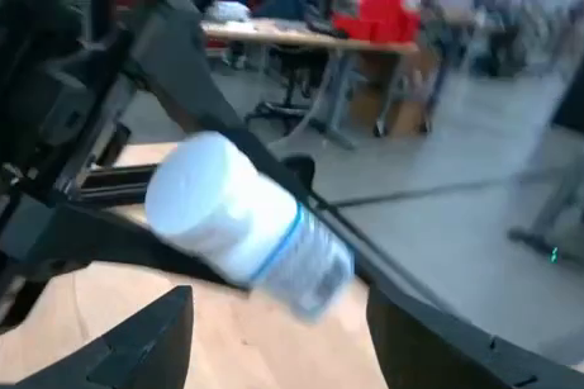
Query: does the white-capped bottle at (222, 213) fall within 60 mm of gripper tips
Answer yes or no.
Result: yes
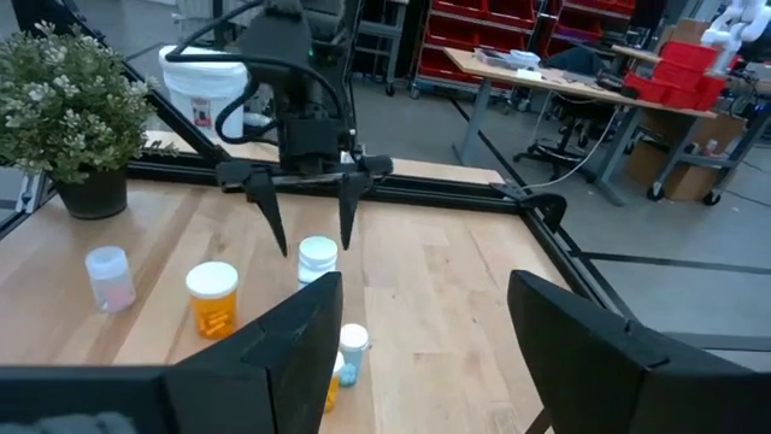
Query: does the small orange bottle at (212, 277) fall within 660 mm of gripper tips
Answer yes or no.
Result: yes
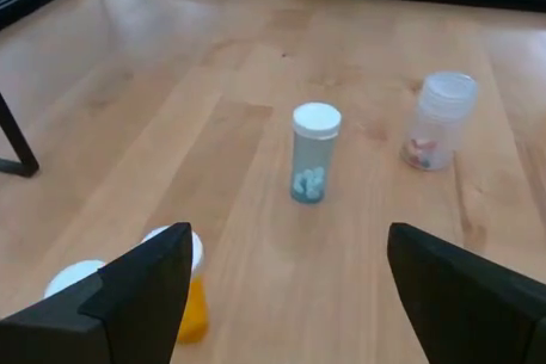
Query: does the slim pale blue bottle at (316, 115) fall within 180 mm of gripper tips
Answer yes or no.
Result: yes
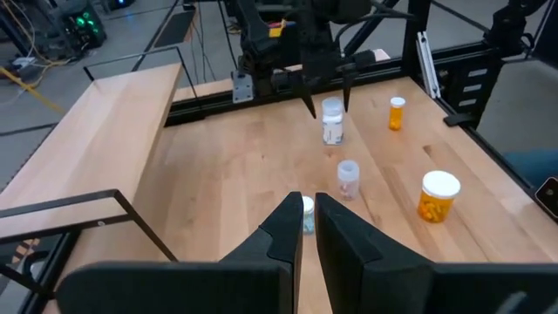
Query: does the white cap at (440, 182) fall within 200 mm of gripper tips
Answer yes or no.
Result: no
